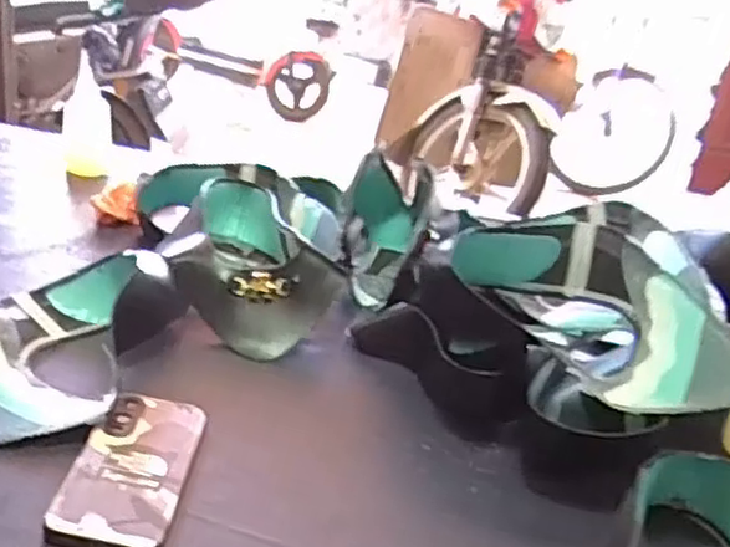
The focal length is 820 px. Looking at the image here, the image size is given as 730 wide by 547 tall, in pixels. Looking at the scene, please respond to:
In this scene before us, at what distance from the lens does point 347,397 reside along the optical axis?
2.349 feet

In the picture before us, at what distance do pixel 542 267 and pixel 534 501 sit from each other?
207 mm

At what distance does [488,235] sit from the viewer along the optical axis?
29.00 inches

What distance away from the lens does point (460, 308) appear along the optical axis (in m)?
0.74

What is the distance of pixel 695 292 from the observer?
738 millimetres

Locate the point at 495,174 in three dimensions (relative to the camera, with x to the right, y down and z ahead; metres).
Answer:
(0.424, -0.329, 2.927)

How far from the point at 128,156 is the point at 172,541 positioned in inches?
28.52

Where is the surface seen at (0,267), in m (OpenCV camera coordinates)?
(-0.382, -0.007, 0.818)

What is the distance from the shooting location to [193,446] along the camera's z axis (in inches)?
23.31

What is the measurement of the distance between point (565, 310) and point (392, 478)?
0.748 feet

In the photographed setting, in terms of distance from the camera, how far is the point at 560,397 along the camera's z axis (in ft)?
2.34

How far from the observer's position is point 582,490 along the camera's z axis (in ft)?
2.12

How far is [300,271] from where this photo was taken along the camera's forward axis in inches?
30.74

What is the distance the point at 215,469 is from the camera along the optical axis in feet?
1.91

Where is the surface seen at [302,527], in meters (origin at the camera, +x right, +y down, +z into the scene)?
(-0.043, 0.174, 0.554)

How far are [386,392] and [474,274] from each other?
0.13 meters

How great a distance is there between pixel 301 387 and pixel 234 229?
0.26m

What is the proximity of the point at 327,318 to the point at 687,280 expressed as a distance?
315 mm
